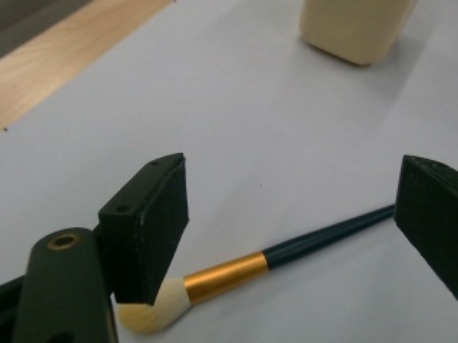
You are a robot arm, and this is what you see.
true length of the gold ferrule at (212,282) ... 45 millimeters
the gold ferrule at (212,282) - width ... 14 millimeters
